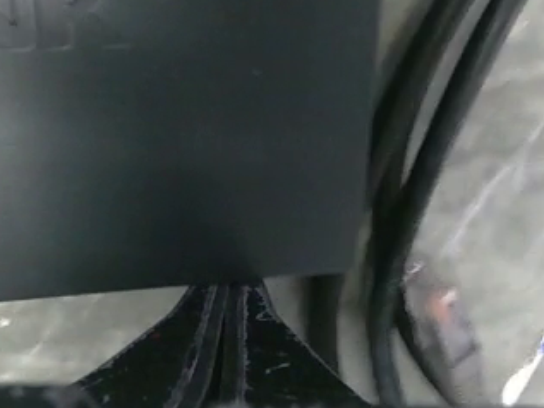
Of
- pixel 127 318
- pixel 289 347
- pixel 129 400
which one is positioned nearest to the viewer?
pixel 129 400

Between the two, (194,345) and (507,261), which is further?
(507,261)

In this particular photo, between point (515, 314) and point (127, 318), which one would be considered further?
point (515, 314)

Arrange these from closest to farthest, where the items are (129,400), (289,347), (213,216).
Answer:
(129,400), (289,347), (213,216)

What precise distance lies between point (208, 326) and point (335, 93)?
0.044 m

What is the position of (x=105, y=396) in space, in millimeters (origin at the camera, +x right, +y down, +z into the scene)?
(-19, 22, 75)

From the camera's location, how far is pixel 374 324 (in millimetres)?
162

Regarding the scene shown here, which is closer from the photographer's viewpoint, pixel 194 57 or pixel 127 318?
pixel 194 57

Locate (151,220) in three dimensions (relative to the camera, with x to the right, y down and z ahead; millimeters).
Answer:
(-21, 3, 115)

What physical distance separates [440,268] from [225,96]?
0.270 feet

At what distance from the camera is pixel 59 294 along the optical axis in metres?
0.117

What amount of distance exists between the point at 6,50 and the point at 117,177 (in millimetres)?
26

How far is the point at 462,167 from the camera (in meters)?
0.155

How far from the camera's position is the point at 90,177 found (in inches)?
4.29

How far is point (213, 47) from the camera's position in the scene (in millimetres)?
105

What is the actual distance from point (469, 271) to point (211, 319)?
0.280 ft

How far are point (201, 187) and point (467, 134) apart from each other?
0.223ft

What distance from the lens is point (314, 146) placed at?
0.381ft

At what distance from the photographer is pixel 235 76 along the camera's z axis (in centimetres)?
10.7

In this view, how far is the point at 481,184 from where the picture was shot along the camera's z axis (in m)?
0.158

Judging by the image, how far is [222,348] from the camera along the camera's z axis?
101 mm

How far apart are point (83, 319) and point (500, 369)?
0.113m

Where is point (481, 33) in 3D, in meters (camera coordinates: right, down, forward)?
(0.042, -0.034, 0.135)
